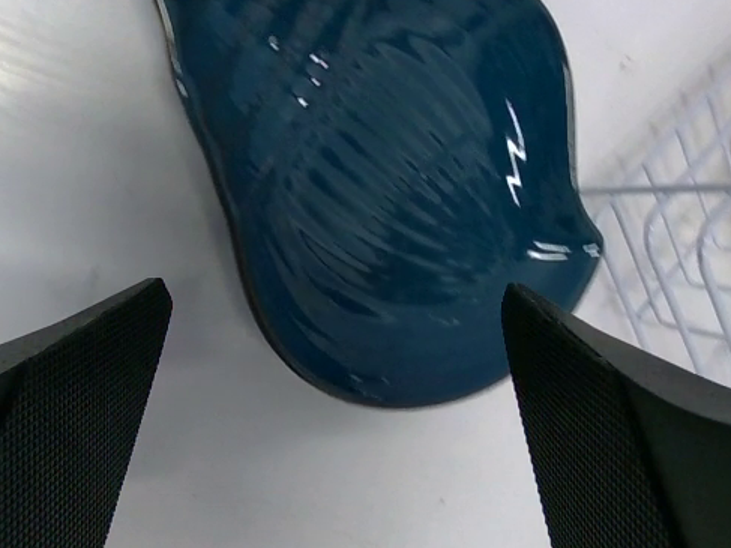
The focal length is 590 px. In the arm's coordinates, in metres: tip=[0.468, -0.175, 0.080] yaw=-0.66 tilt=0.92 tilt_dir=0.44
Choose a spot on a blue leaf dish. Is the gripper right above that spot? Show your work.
Blue leaf dish: pixel (373, 158)
Where the gripper would land: (271, 267)
Gap right in the image ≈ 0.043 m
Gap up in the image ≈ 0.035 m
Image right, in the arm's axes = (cos(yaw), sin(yaw)) = (cos(-0.66), sin(-0.66)) = (0.790, -0.613)
Image up, in the arm's axes = (-sin(yaw), cos(yaw)) = (0.613, 0.790)
Move = gap right * image right + gap up * image up = 0.043 * (0.790, -0.613) + 0.035 * (0.613, 0.790) = (0.055, 0.001) m
New position = tip + move = (0.468, -0.175) + (0.055, 0.001) = (0.523, -0.174) m
Distance to move = sqrt(0.055^2 + 0.001^2) = 0.055 m
Lined up (within 0.02 m)? 0.055 >= 0.02, so no
